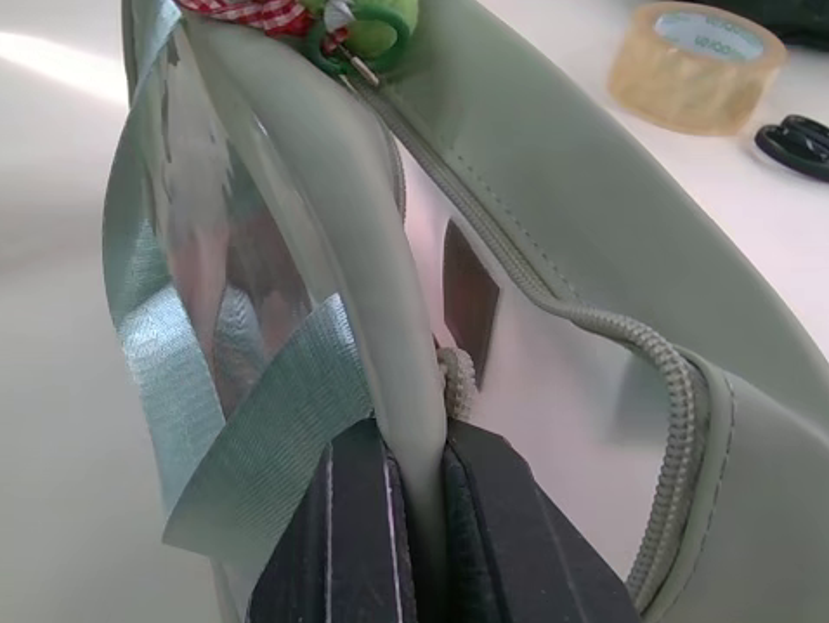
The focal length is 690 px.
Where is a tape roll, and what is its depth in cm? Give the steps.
Pixel: (696, 66)
Opposite edges: (625, 40), (760, 95)
Size in the image = √((760 - 625)² + (95 - 40)²) = 146 px
Actual size ≈ 9.8 cm
Depth = focal length · actual size / size in the image = 690 · 9.8 / 146 = 46.3 cm
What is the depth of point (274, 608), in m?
0.062
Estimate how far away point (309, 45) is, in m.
0.144
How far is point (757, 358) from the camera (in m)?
0.107
